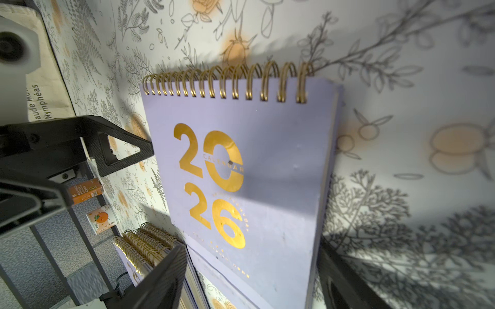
[request] how far is the gold spiral binding at x=153, y=256 off the gripper centerline, left or right?
[reply] 0.124 metres left
[request] What is the forward (approach-axis) distance from the jaw tips to the gold spiral binding at x=153, y=256?
[reply] approx. 0.080 metres
